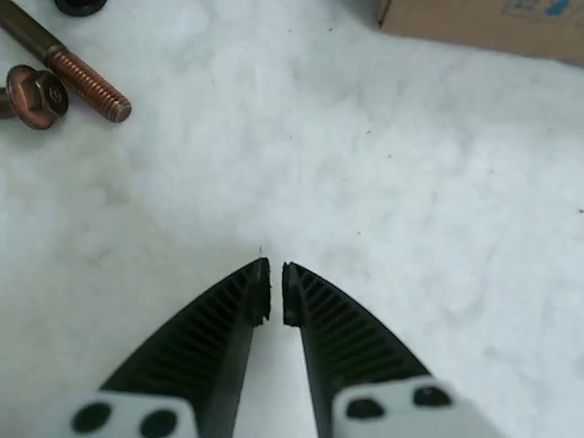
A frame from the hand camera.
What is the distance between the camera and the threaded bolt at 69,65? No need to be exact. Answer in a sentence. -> It's 13 centimeters away.
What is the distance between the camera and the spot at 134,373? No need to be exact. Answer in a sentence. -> It's 8 centimeters away.
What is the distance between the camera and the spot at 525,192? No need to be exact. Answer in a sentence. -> It's 14 centimeters away.
